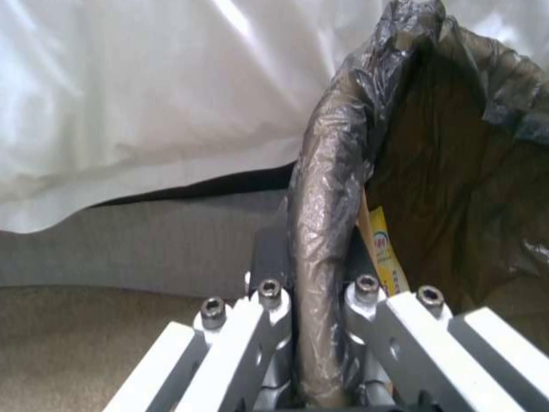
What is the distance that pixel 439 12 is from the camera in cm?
14.6

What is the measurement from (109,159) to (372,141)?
26.8 centimetres

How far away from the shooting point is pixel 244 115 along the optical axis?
30.2cm

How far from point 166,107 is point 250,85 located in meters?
0.081

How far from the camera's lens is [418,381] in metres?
0.076

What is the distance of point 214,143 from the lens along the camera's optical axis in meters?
0.319

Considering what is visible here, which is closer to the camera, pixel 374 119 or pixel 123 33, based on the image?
pixel 374 119

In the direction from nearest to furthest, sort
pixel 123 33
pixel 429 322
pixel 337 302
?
pixel 429 322 → pixel 337 302 → pixel 123 33

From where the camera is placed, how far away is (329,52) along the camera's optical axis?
0.288 meters

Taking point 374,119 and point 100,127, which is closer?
point 374,119

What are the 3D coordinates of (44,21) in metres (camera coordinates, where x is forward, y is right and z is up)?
(0.215, -0.170, 0.103)

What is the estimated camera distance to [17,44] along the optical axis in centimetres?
21.8

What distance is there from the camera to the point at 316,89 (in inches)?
11.74

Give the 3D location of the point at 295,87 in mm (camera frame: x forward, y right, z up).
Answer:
(294, 22, 90)

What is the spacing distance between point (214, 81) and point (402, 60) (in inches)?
7.24

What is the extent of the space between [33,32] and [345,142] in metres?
0.244

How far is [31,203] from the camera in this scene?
0.299m

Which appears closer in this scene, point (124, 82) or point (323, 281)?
point (323, 281)

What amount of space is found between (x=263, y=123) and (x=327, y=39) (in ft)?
0.292

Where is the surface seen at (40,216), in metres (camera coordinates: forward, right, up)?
(0.308, -0.249, -0.009)

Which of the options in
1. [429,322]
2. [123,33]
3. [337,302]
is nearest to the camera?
[429,322]

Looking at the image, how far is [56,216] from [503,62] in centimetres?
39.8

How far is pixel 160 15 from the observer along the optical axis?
0.232 m
